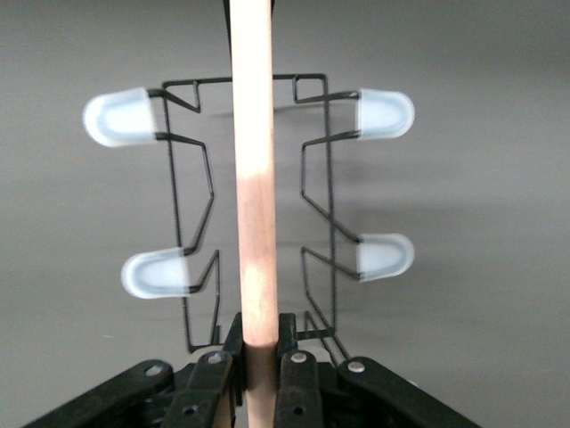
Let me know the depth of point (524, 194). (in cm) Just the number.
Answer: 37
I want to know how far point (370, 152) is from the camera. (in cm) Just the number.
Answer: 37
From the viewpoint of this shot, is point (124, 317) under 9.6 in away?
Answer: No
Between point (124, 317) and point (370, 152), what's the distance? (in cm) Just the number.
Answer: 35
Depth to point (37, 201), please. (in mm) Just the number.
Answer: 391
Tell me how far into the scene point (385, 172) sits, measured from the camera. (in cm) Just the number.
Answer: 37
